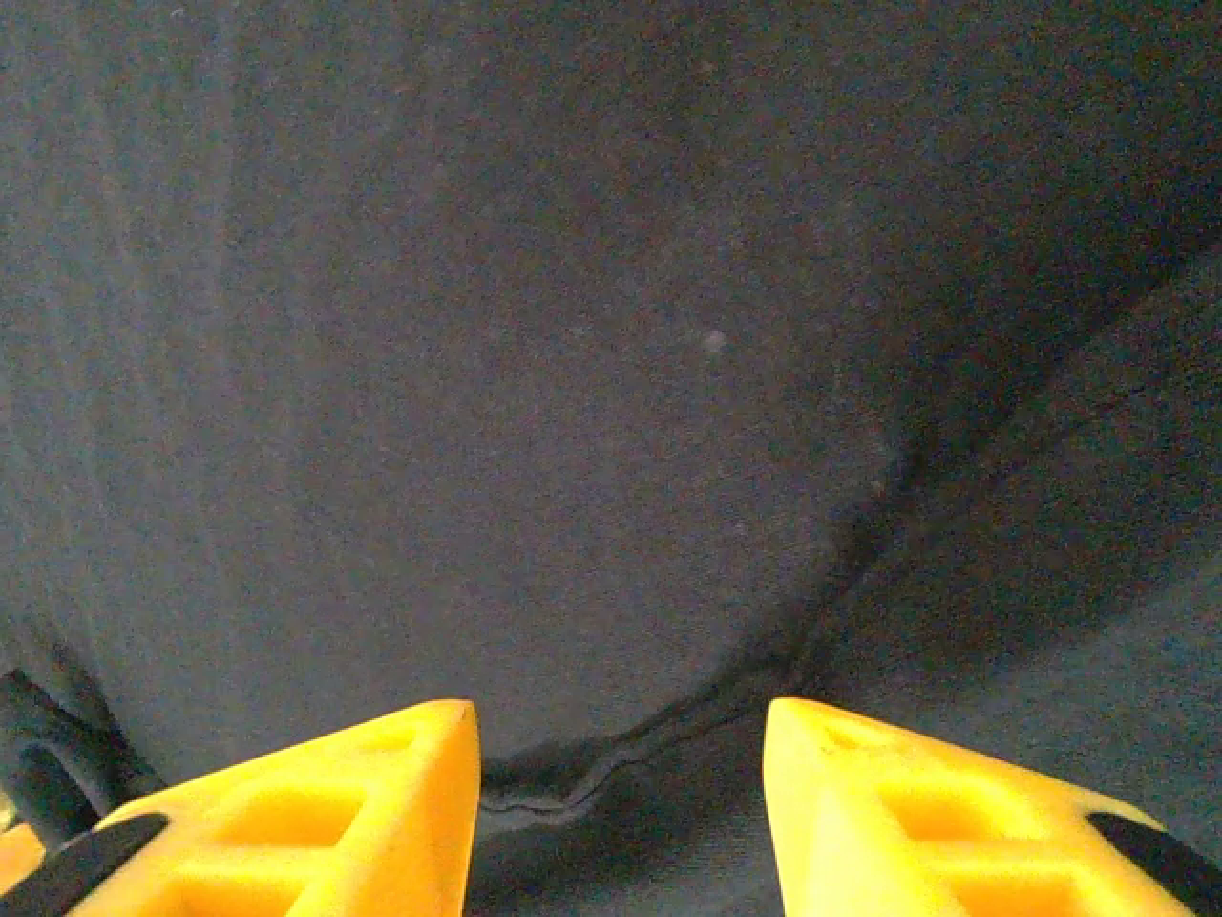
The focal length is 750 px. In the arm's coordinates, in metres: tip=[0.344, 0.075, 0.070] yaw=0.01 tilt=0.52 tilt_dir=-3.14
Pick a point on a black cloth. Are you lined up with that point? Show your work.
Black cloth: at (524, 358)
Where the gripper would land: (770, 533)
Error right in the image ~ -0.052 m
Error up in the image ~ 0.025 m
Image right, in the arm's axes = (cos(yaw), sin(yaw)) = (cos(0.01), sin(0.01)) = (1.000, 0.010)
Image up, in the arm's axes = (-sin(yaw), cos(yaw)) = (-0.010, 1.000)
Move = error right * image right + error up * image up = -0.052 * (1.000, 0.010) + 0.025 * (-0.010, 1.000) = (-0.052, 0.024) m
Goal = tip + move = (0.344, 0.075) + (-0.052, 0.024) = (0.292, 0.099) m
Distance to move = sqrt((-0.052)**2 + 0.024**2) = 0.057 m
Lined up (within 0.02 m)? 0.057 >= 0.02, so no
